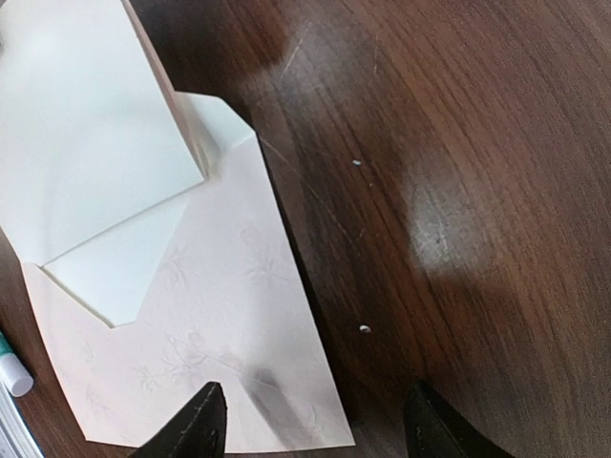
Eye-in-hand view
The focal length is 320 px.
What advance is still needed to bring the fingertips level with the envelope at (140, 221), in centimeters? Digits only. 4.4
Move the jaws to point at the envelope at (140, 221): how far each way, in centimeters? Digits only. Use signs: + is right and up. (-6.8, 4.2)
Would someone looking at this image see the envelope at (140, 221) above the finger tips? yes
